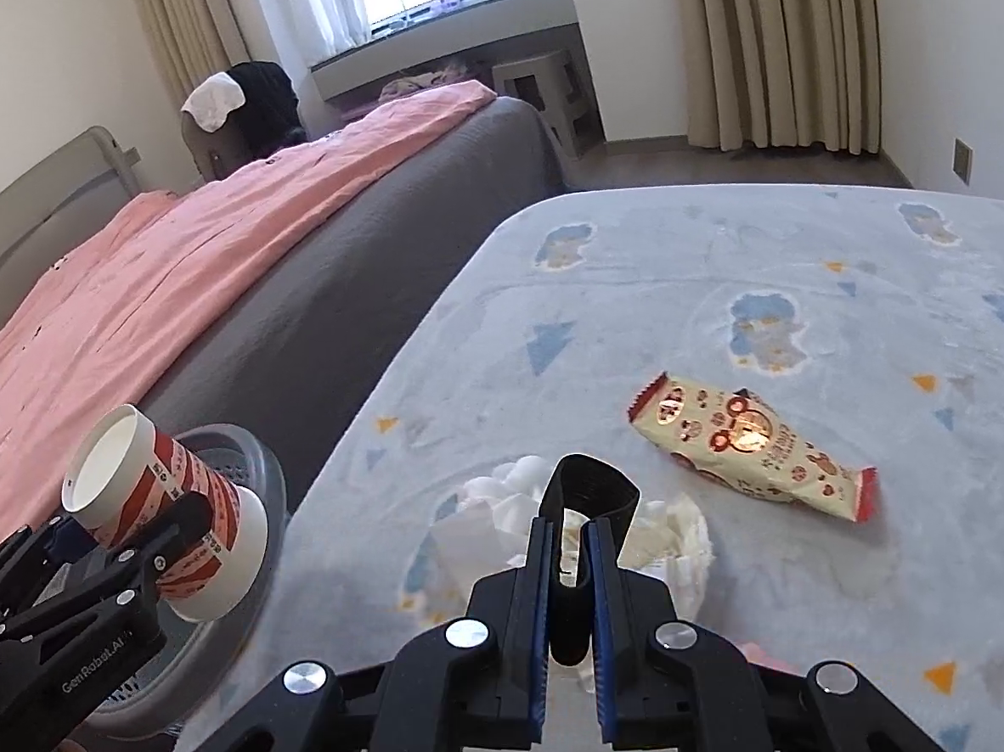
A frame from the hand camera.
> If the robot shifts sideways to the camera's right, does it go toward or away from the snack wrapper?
Toward.
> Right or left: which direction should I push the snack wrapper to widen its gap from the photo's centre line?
Right.
